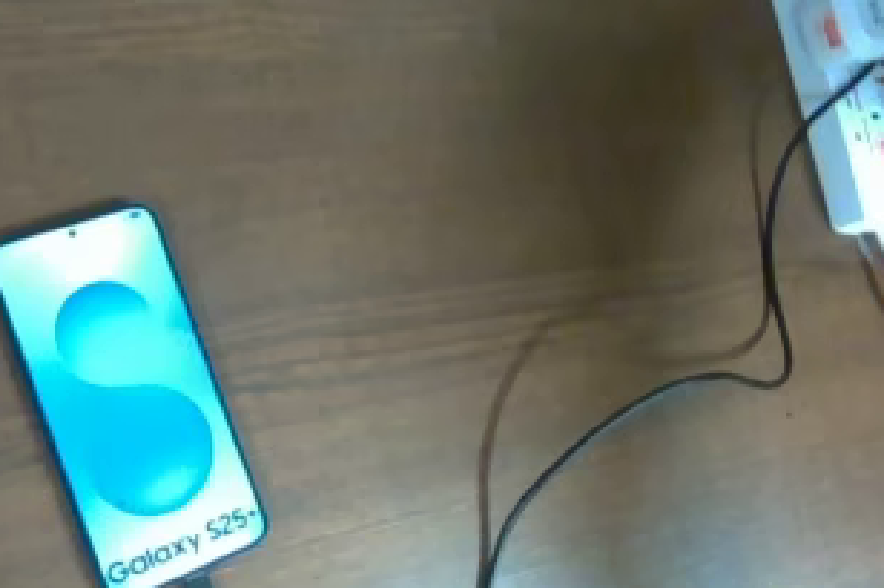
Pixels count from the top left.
Taking the phone as the reference point, is the white adapter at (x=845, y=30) to the right or to the left in the picture?
Answer: right
Tell me whether the phone needs to go down or up in the image to reach the white adapter.
Answer: up
Hey, can you tell me if the phone is wider than 5 cm? True or false?
Answer: true
